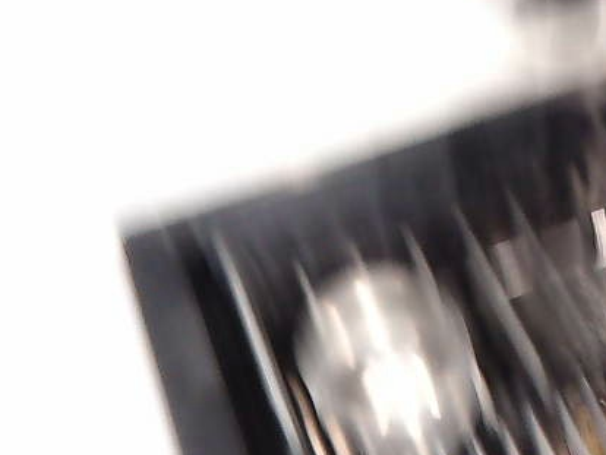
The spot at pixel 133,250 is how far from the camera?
That's 11.8 in.
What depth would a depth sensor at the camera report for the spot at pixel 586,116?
I'd estimate 12.7 in.
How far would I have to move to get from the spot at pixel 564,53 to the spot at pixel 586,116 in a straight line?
roughly 1.5 in
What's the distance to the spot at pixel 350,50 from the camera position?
Its depth is about 14.0 in.
